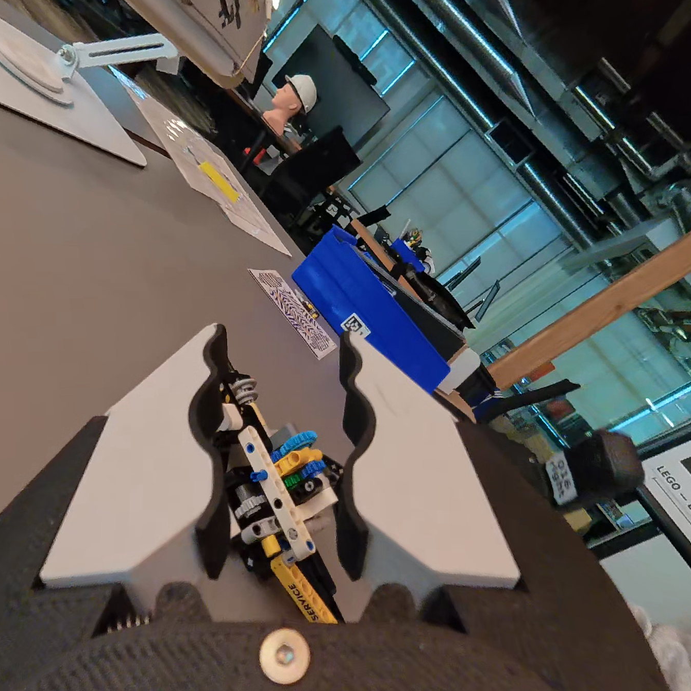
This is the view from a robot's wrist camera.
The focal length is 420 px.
camera proximity the lego assembly near [279, 484] vs the blue bin near [364, 313] - The lego assembly.
depth to the surface at [532, 502] - 78 mm.
farther from camera (the surface at [326, 420] vs the surface at [142, 572]) - The surface at [326, 420].
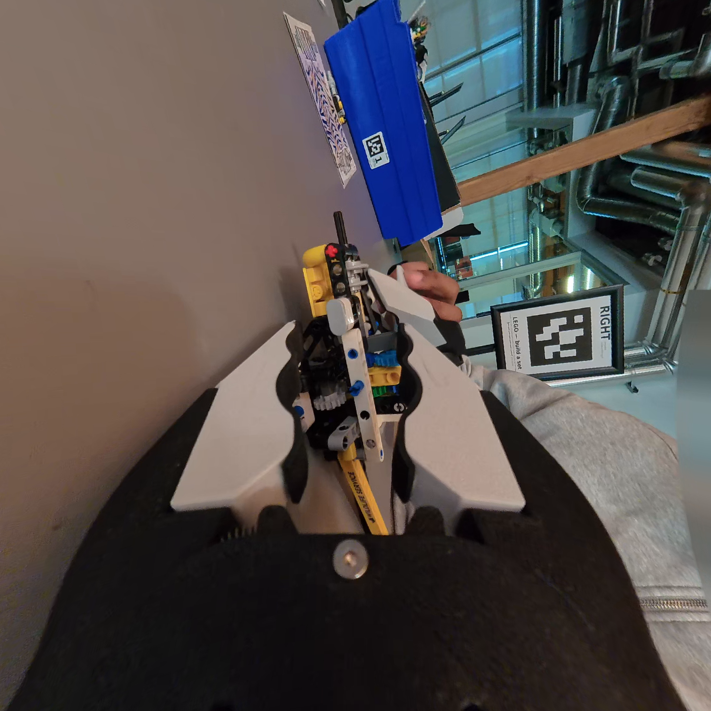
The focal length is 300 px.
camera proximity the lego model near [346, 365] vs the surface at [618, 408] - The lego model near [346, 365].
depth to the patterned sheet near [323, 100] - 332 mm.
farther from camera (the blue bin near [384, 127] vs the grey table near [134, 192]) - The blue bin.
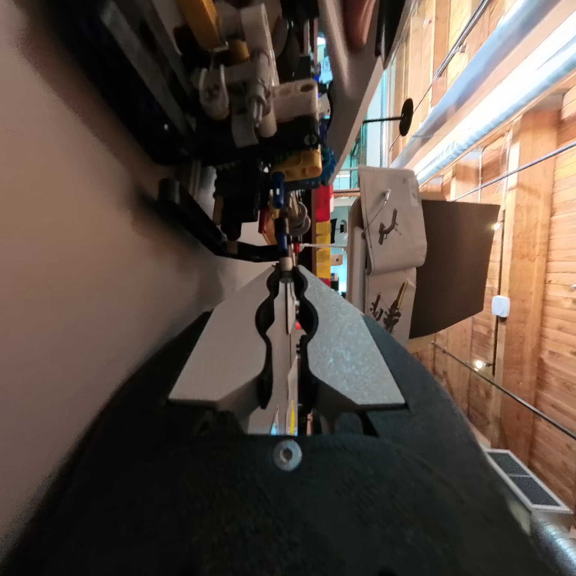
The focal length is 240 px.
camera proximity the surface at [463, 226] vs the small grey-tan peg near [286, 264] - The small grey-tan peg near [286, 264].
depth to the surface at [444, 301] - 549 mm.
farther from camera (the surface at [555, 487] vs the surface at [553, 571]) - The surface at [555, 487].
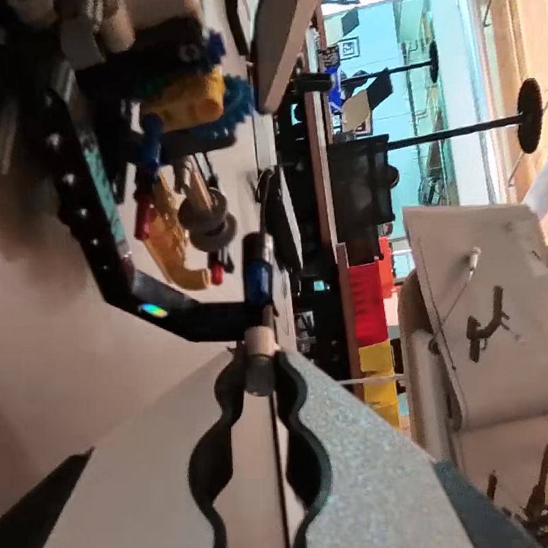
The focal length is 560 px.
camera proximity the white stand near [497, 309] vs the black bent beam near [96, 214] - The black bent beam.
depth to the model near [158, 27] - 148 mm.
farther from camera (the surface at [74, 498] vs the surface at [393, 313]) - The surface at [393, 313].
